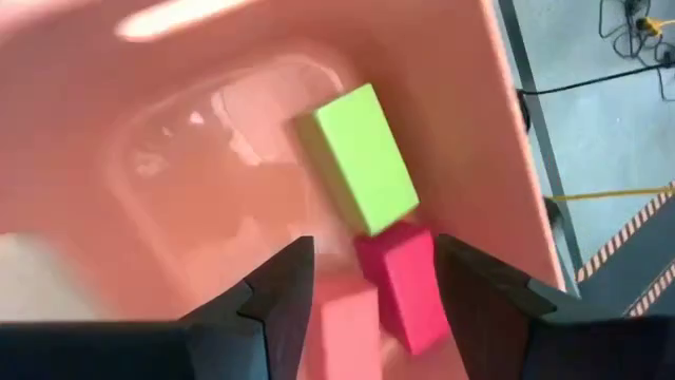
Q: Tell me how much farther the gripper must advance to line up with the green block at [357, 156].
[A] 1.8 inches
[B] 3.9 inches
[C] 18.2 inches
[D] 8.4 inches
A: A
